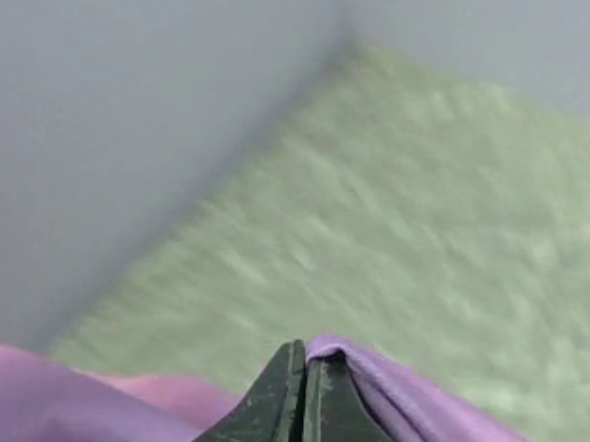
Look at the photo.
What's the distance from my viewpoint to the spot at pixel x=105, y=95? [mm] No need to be exact. Digits only. -> 663
What's the distance from my viewpoint to the spot at pixel x=33, y=230? [mm] No need to be exact. Digits only. -> 657
What's the distance from my viewpoint to the spot at pixel x=33, y=306? [mm] No need to be exact. Digits only. -> 685
What's the distance from my viewpoint to the spot at pixel x=226, y=226? [mm] No need to be exact. Digits only. -> 724
What's the distance from my viewpoint to the spot at pixel x=126, y=71? [mm] No need to be exact. Digits only. -> 668
What's the distance from my viewpoint to the spot at pixel x=424, y=154? [mm] No need to be exact. Digits only. -> 712
How far back from the lens is the spot at pixel x=224, y=46? [mm] No need to be exact. Digits only. -> 738
Find the distance between the spot at pixel x=126, y=71 and the spot at pixel x=226, y=226. [mm] No need to be exact. Digits only. -> 168
